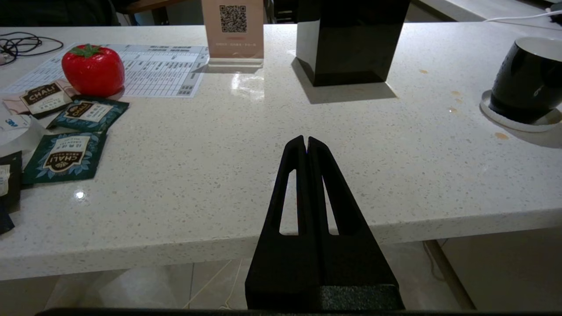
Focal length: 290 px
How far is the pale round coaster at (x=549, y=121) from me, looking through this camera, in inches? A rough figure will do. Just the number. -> 16
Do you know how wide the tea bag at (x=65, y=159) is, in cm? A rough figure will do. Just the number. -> 8
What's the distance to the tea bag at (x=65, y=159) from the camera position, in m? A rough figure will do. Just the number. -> 0.33
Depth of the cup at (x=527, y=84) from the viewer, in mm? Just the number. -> 372
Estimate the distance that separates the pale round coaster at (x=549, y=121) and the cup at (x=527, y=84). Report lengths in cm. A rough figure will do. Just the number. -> 8
